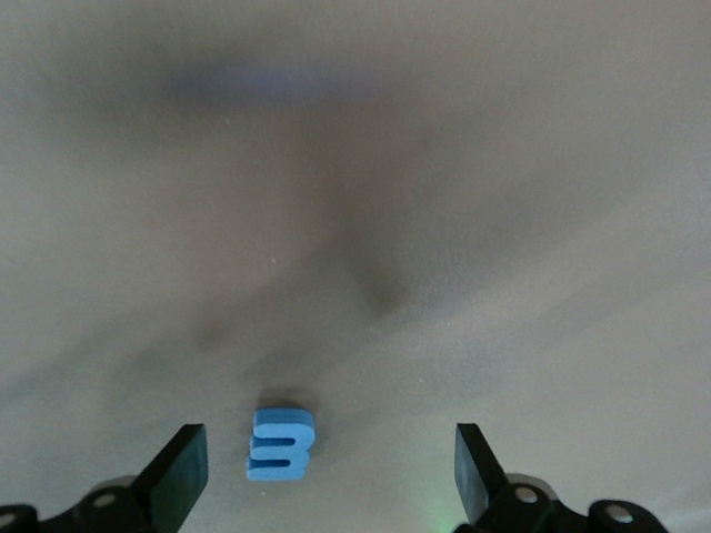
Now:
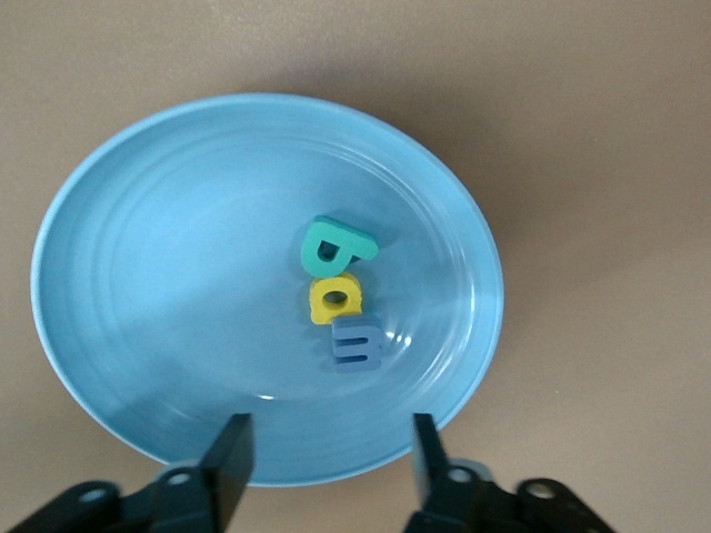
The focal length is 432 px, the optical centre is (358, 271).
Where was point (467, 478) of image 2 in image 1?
on the gripper
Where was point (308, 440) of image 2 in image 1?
out of view
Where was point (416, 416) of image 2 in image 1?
on the gripper
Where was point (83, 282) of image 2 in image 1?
out of view
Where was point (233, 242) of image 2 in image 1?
out of view
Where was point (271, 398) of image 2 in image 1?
out of view
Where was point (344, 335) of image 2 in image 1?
moved
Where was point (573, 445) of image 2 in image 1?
[465, 26]
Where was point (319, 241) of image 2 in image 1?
out of view
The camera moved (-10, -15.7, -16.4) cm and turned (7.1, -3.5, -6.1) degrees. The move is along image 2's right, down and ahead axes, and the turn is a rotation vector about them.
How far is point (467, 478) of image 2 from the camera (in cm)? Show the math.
In image 1: it moves with the camera, so can't triangulate
Estimated depth ≈ 11.2 cm
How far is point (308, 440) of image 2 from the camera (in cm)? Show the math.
In image 1: out of view, so can't triangulate
Estimated depth ≈ 23.6 cm
